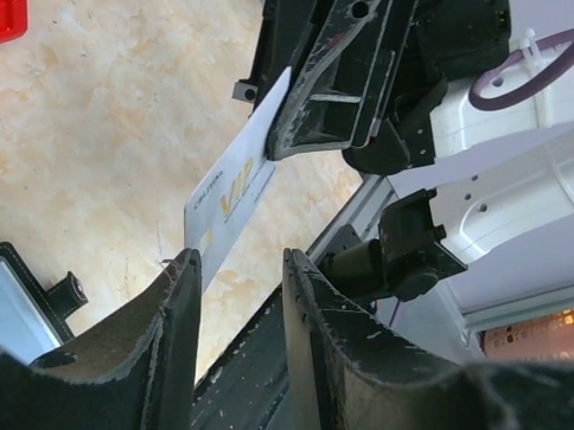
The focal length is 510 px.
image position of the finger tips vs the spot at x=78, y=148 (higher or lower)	Lower.
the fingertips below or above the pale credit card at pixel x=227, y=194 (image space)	Below.
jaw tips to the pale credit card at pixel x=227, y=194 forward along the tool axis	2.6 cm.
